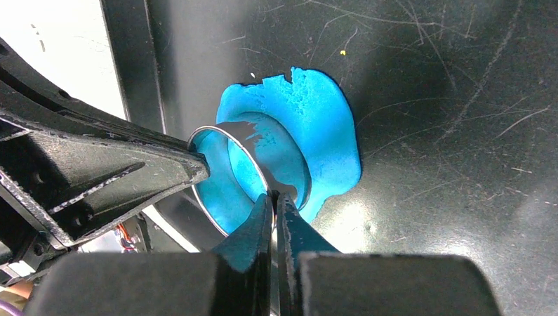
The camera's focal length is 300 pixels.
Depth to the surface at (322, 27), please.
=> 13.0 cm
What's the extra depth of the surface at (104, 245) beyond the surface at (238, 86)?
=> 28.0 cm
Depth check: which is nearer the camera, the surface at (487, 219) or the surface at (241, 44)?
=> the surface at (487, 219)
Depth reading at the surface at (556, 189)?
=> 9.9 cm
What distance separates the surface at (428, 5) from the camera?
=> 10.2 cm
Distance from the surface at (487, 219) to the surface at (556, 189)?
=> 2.5 cm
Work out how far the surface at (428, 5) is from the surface at (241, 44).
=> 9.5 cm
